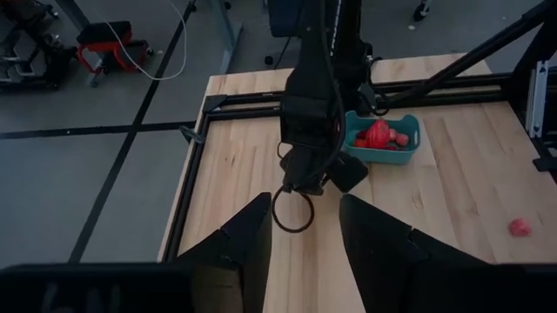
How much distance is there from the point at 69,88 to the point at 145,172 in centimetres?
149.3

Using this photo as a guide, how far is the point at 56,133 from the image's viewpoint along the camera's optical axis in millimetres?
2207

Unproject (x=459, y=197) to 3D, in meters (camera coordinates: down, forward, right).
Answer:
(0.074, 0.538, 0.345)

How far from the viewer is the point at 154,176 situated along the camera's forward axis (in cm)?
179.5

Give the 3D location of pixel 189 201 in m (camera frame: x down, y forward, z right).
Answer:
(0.093, 0.623, -0.202)

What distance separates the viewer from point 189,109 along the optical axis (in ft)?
6.98

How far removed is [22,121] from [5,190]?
2.515ft

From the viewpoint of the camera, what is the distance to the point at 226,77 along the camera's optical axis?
0.86m

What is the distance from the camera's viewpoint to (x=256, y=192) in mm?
614

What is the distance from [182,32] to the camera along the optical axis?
2834 mm

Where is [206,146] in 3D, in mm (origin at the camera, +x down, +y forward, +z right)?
(-32, 712, -186)

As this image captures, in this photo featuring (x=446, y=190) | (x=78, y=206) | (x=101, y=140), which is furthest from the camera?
(x=101, y=140)

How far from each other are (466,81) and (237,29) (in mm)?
2397

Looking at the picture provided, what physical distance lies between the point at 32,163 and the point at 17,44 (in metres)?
1.07

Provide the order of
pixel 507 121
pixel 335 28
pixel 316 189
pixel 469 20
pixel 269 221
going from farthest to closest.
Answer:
pixel 469 20
pixel 507 121
pixel 316 189
pixel 335 28
pixel 269 221

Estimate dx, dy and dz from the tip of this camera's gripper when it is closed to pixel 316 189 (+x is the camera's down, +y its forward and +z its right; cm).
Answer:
(2.5, 30.7, 4.3)

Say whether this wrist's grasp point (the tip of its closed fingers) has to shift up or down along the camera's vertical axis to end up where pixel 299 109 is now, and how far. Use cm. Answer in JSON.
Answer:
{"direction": "up", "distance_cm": 8.3}

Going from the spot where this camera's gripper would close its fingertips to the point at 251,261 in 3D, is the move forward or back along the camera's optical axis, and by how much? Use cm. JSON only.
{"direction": "back", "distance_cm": 4.3}

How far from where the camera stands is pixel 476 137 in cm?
60.8

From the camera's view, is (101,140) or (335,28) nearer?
(335,28)

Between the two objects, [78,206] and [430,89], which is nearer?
[430,89]

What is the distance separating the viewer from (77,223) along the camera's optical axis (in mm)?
1680

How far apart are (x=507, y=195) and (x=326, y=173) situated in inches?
13.79

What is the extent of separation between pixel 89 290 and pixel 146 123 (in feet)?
7.59

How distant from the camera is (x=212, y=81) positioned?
85.8cm

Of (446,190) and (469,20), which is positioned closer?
(446,190)

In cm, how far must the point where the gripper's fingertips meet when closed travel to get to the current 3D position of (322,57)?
28.2
